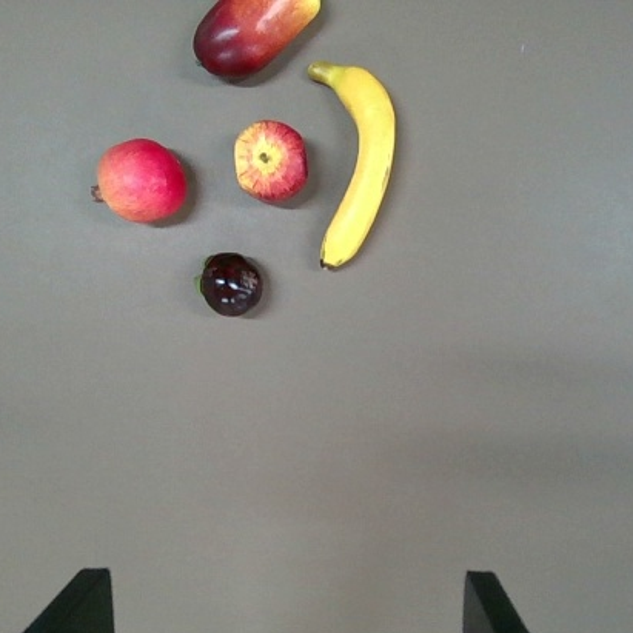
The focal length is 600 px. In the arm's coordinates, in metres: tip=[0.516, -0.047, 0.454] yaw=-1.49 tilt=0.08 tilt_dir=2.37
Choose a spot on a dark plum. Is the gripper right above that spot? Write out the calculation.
Dark plum: at (230, 284)
Where the gripper would land: (341, 374)
Error right in the picture ≈ -0.101 m
Error up in the picture ≈ 0.094 m
Picture right, in the arm's axes = (cos(yaw), sin(yaw)) = (cos(-1.49), sin(-1.49)) = (0.081, -0.997)
Picture up, in the arm's axes = (-sin(yaw), cos(yaw)) = (0.997, 0.081)
Move = error right · picture right + error up · picture up = -0.101 · (0.081, -0.997) + 0.094 · (0.997, 0.081) = (0.086, 0.108) m
New position = tip + move = (0.516, -0.047) + (0.086, 0.108) = (0.602, 0.061) m
Distance to move = √(0.086² + 0.108²) = 0.138 m
Lined up (within 0.02 m)? 0.138 ≥ 0.02, so no
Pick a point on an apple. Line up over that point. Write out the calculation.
Apple: at (270, 150)
Where the gripper would land: (341, 374)
Error right in the picture ≈ -0.057 m
Error up in the picture ≈ 0.210 m
Picture right, in the arm's axes = (cos(yaw), sin(yaw)) = (cos(-1.49), sin(-1.49)) = (0.081, -0.997)
Picture up, in the arm's axes = (-sin(yaw), cos(yaw)) = (0.997, 0.081)
Move = error right · picture right + error up · picture up = -0.057 · (0.081, -0.997) + 0.210 · (0.997, 0.081) = (0.205, 0.074) m
New position = tip + move = (0.516, -0.047) + (0.205, 0.074) = (0.721, 0.027) m
Distance to move = √(0.205² + 0.074²) = 0.218 m
Lined up before moving (within 0.02 m)? 0.218 ≥ 0.02, so no
